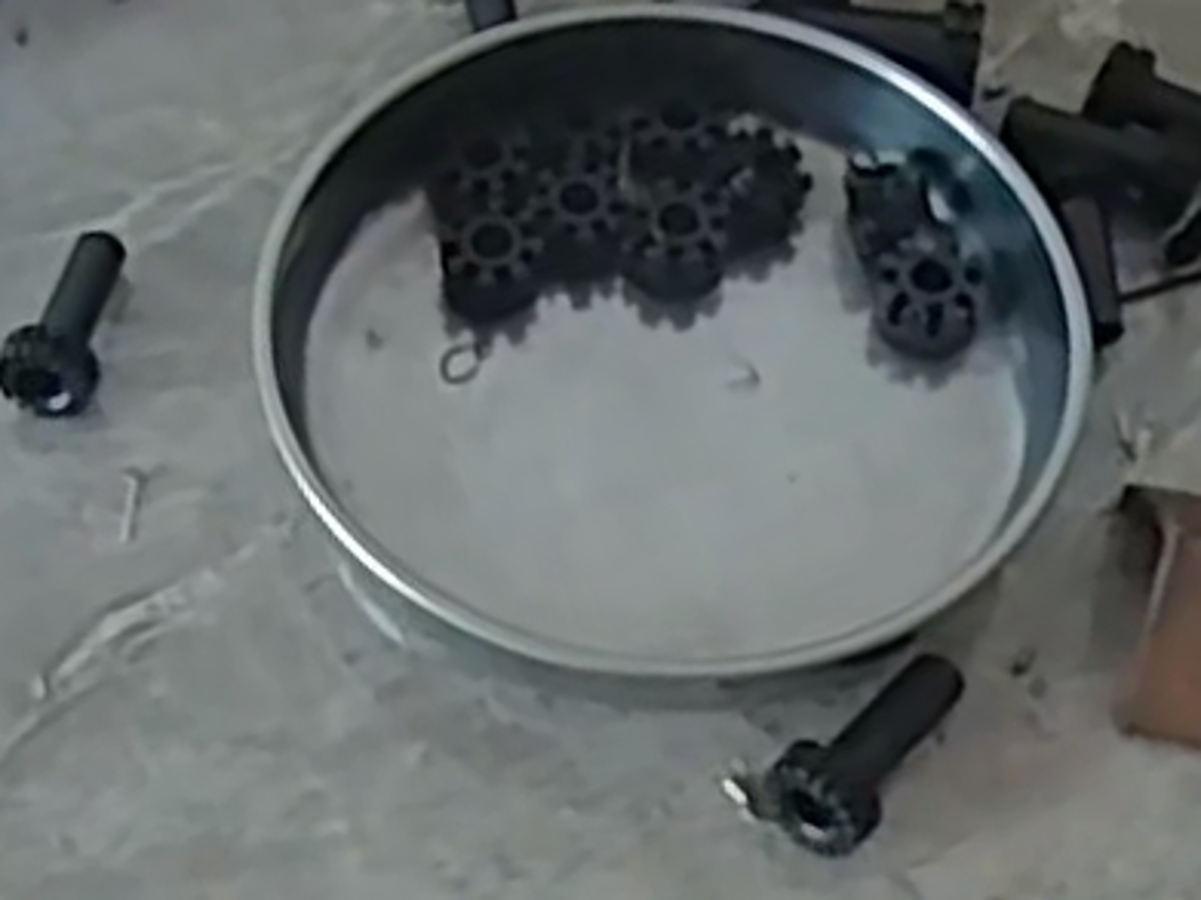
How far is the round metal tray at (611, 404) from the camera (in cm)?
36.6
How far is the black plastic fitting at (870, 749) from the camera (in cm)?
32.6
